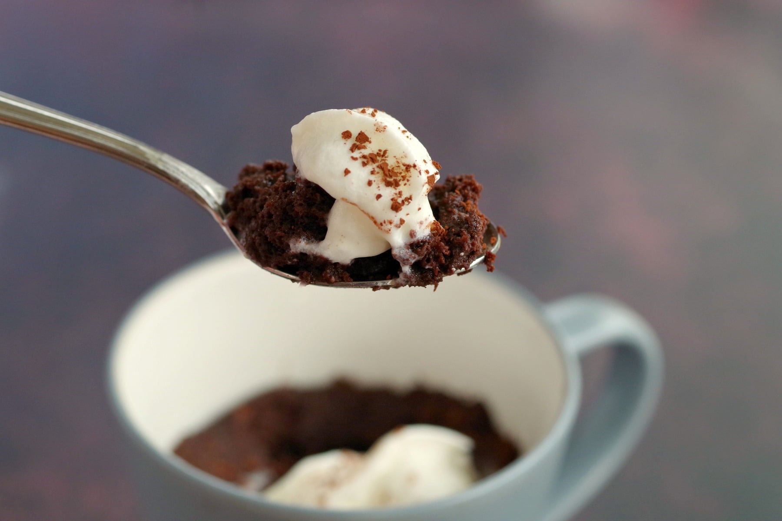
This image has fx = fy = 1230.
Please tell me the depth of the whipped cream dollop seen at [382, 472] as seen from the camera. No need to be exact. 22 cm
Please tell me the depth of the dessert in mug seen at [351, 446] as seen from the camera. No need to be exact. 24 cm
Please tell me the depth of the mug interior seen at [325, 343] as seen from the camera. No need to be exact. 24 cm
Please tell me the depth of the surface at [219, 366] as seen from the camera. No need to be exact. 23 cm
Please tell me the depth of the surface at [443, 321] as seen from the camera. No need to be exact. 24 cm
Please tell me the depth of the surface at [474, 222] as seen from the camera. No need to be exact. 18 cm
